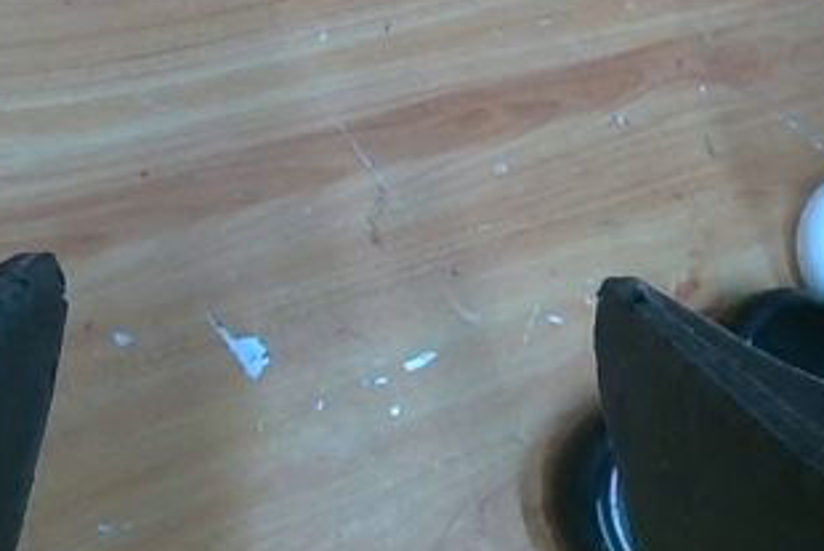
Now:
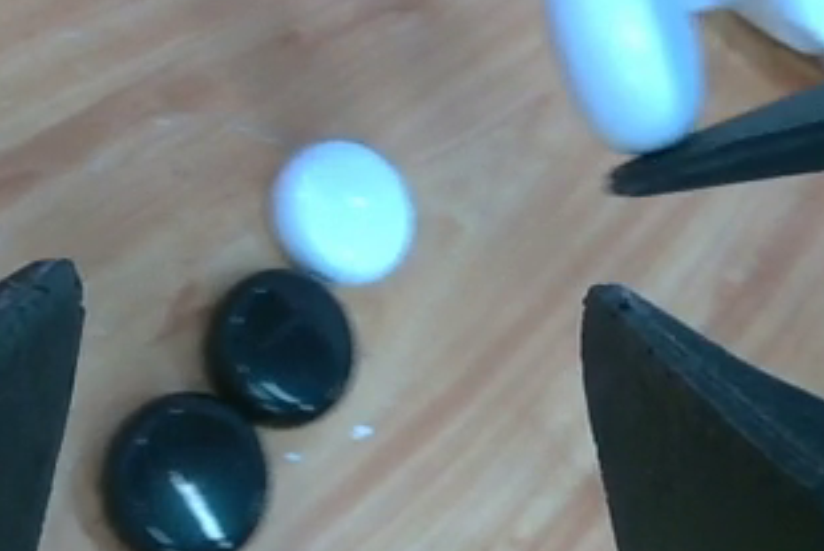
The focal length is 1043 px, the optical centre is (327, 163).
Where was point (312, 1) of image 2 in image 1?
out of view
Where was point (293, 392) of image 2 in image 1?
hidden
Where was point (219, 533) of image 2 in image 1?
out of view
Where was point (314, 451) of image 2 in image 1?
hidden
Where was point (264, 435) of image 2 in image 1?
hidden
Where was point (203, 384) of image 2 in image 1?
hidden
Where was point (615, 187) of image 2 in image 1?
moved
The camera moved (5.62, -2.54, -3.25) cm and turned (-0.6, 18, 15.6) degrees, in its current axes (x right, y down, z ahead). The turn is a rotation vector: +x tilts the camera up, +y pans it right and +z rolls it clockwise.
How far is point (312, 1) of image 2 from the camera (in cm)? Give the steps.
In image 1: out of view, so can't triangulate
Estimated depth ≈ 38.9 cm
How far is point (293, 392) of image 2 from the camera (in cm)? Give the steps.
In image 1: hidden, so can't triangulate
Estimated depth ≈ 30.7 cm
